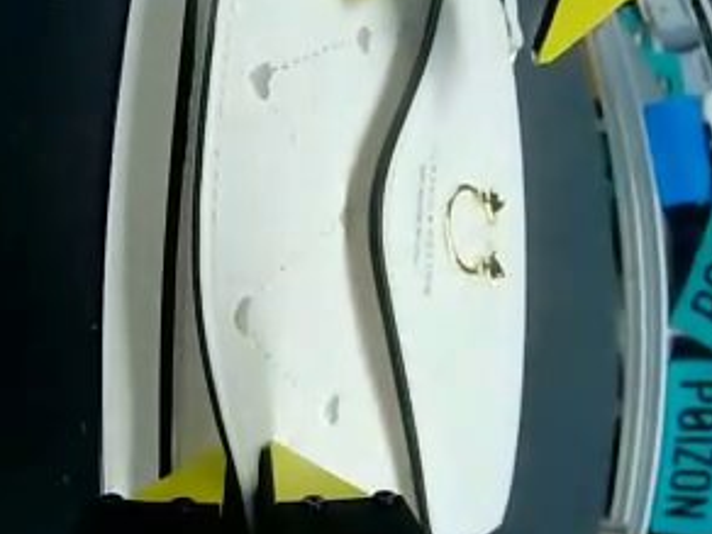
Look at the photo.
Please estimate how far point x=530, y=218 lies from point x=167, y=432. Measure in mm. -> roughly 254 mm
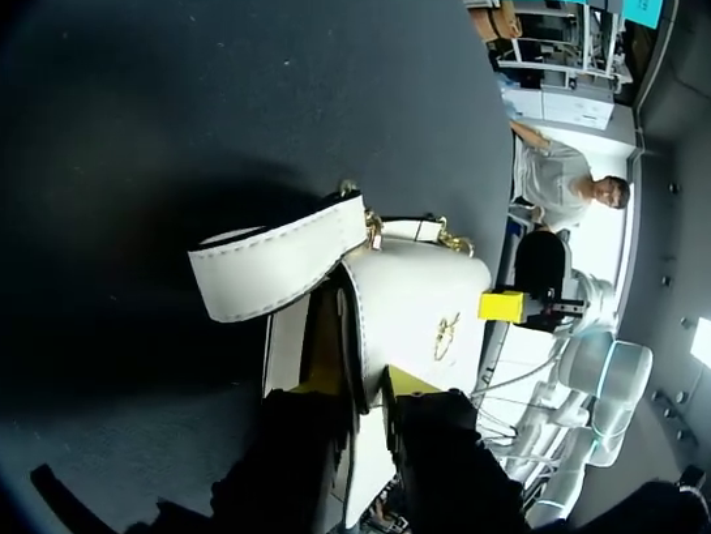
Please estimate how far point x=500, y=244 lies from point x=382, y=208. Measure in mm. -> roughly 555 mm
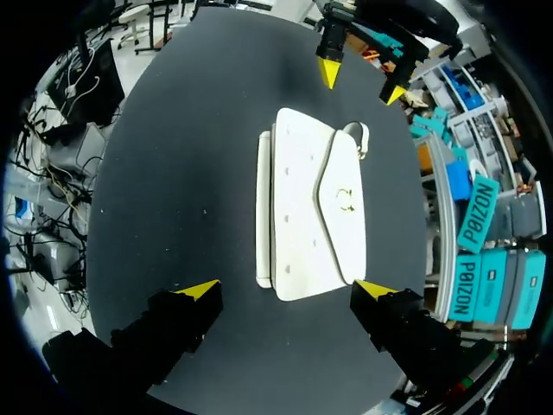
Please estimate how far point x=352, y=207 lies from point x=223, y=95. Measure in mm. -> roughly 239 mm
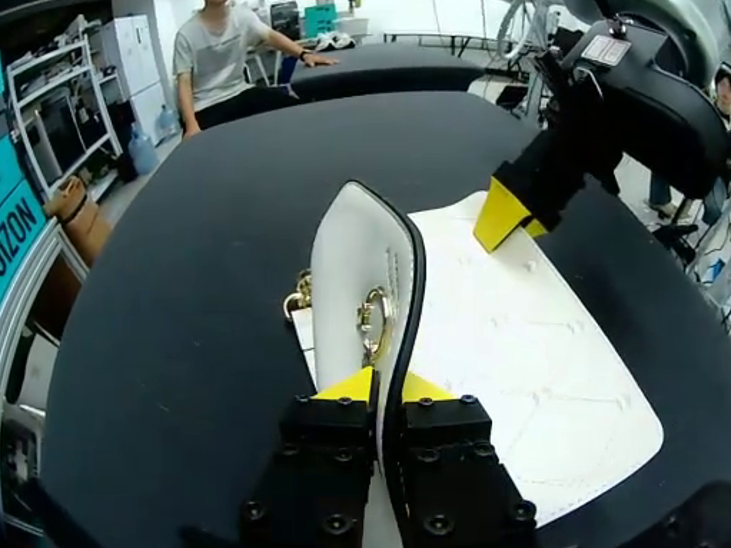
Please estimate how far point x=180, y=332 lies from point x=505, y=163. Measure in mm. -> roughly 260 mm
